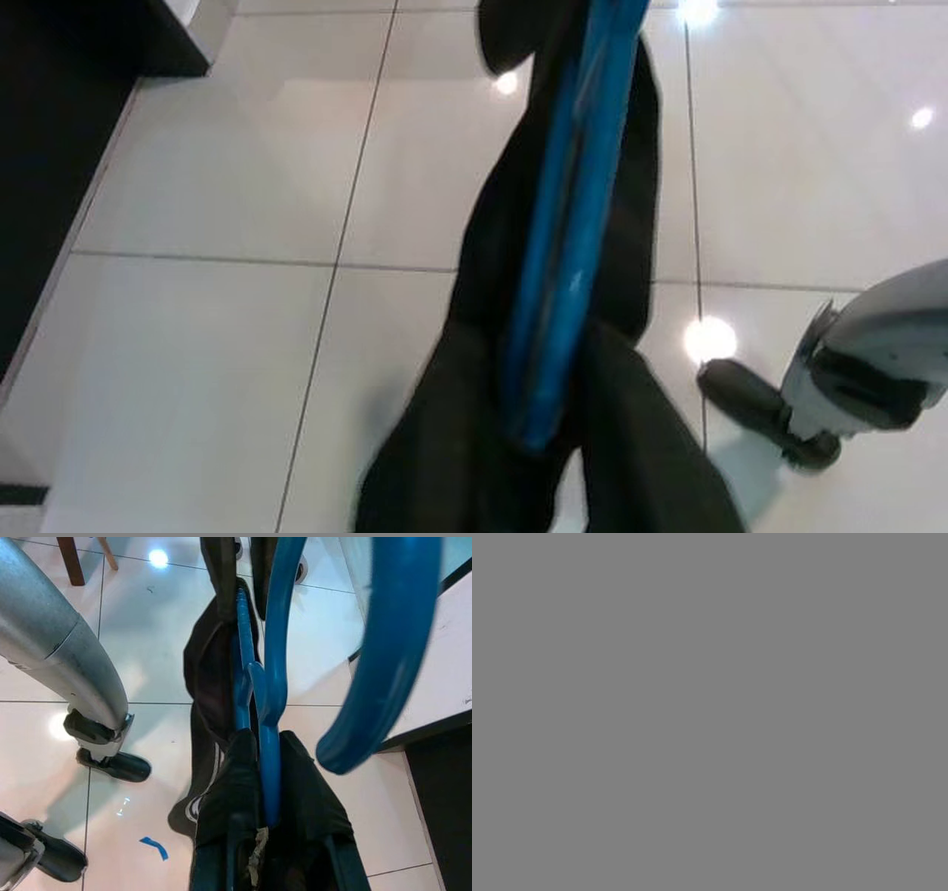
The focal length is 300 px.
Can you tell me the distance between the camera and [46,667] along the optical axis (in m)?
0.295

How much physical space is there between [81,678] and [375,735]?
0.334 meters

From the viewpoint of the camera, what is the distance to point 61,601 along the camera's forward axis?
281mm

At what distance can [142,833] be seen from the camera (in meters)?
0.683

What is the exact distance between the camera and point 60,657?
11.51 inches

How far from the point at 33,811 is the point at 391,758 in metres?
0.974

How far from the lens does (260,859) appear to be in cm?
6.7

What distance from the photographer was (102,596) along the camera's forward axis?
86.4cm

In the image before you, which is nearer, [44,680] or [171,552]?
[44,680]

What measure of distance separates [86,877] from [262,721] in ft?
2.394

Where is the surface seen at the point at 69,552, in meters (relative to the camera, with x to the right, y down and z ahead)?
(-0.453, -0.419, 0.799)

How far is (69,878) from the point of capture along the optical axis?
587 mm

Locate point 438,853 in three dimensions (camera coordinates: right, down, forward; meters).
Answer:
(0.596, 0.432, 0.872)

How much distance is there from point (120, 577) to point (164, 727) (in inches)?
19.45

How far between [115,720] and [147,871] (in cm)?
41.8

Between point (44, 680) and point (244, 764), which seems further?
point (44, 680)

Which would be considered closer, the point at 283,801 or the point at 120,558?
the point at 283,801

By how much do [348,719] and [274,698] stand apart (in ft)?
0.063

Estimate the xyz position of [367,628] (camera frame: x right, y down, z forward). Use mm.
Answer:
(30, -18, 67)

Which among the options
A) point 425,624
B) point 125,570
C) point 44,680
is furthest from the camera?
point 125,570

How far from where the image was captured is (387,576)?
2.45 inches

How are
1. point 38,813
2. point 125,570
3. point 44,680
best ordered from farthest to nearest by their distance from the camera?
point 125,570
point 38,813
point 44,680

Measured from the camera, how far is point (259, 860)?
2.62 inches
